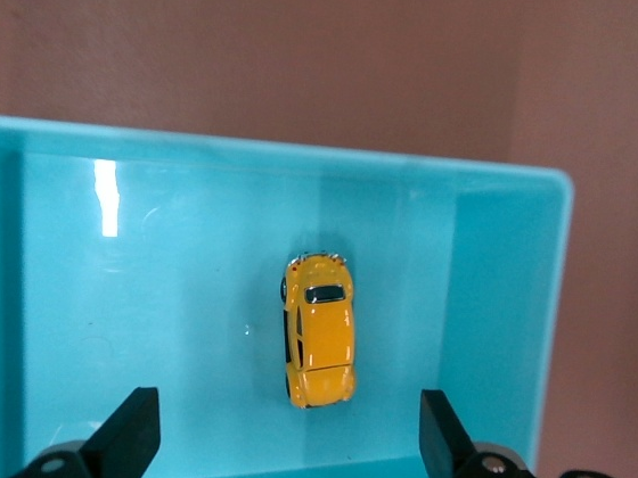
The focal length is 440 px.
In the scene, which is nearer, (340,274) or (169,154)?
(169,154)

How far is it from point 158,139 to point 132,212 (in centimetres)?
9.7

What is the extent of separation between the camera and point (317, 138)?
11.43 inches

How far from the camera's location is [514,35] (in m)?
0.316

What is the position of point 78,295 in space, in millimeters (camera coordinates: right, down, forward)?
(-146, 34, 266)

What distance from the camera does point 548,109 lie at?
331 mm

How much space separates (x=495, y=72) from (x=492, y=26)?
0.104 ft

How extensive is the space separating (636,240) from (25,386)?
0.465m

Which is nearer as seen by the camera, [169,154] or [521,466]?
[521,466]

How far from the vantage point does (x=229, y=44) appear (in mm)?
271

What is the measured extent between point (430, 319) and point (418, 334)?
0.014m

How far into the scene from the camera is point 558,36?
0.325 meters

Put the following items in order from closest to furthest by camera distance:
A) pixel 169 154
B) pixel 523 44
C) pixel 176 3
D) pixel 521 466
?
pixel 521 466, pixel 169 154, pixel 176 3, pixel 523 44

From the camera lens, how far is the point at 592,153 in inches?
13.62

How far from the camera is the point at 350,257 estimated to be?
305mm

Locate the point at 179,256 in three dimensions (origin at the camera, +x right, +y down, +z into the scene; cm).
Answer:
(-8.8, 1.1, 27.7)

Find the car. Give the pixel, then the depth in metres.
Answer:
(318, 346), 0.272 metres

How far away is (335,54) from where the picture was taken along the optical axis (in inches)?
11.29
